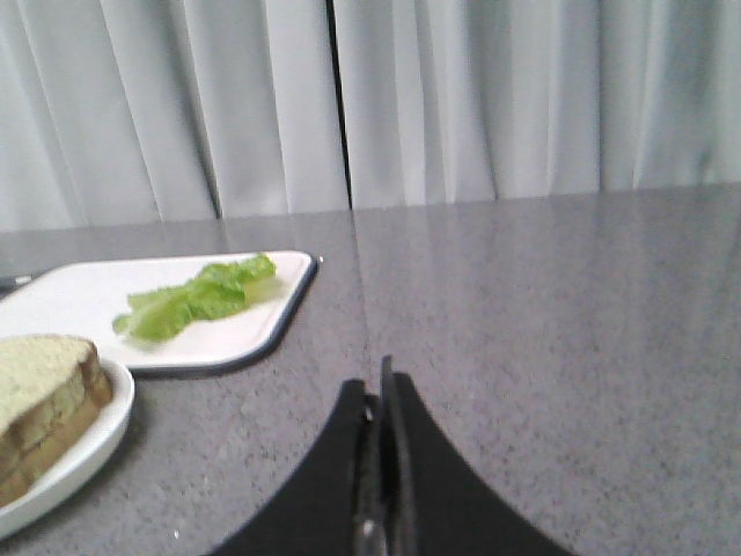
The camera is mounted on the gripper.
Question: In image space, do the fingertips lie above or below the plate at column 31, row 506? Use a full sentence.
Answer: The fingertips appear above the plate at column 31, row 506 in the photo.

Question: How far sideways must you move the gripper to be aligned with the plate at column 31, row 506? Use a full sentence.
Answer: The off-center distance of the plate at column 31, row 506 from the gripper centerline is 165 millimetres to the left.

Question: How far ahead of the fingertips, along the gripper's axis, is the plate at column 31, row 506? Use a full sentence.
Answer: In the gripper's forward direction, the gap from the tips to the plate at column 31, row 506 measures 119 millimetres.

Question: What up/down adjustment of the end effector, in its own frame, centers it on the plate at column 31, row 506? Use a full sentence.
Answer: In the gripper's own frame, the vertical correction needed to align with the plate at column 31, row 506 is 136 millimetres down.

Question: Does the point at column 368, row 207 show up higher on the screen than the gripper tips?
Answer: Yes.

